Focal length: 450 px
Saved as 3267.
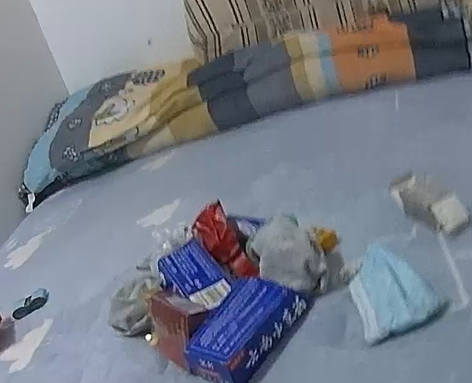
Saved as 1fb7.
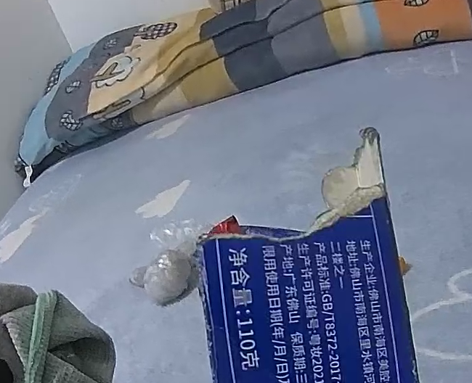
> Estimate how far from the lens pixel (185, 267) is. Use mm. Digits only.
381
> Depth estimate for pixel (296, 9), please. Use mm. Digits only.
790
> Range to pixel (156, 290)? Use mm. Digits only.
380
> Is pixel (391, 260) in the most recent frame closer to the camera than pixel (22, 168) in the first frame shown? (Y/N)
Y
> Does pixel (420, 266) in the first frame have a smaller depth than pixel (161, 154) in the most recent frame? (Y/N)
Y
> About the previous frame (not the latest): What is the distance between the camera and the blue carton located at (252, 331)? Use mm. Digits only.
329
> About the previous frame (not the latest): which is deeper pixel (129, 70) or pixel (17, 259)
pixel (129, 70)
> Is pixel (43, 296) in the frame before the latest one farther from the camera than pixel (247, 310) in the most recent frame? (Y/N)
Y
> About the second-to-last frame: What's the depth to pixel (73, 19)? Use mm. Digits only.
1381
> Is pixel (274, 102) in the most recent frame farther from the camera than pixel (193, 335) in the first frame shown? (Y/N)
Y
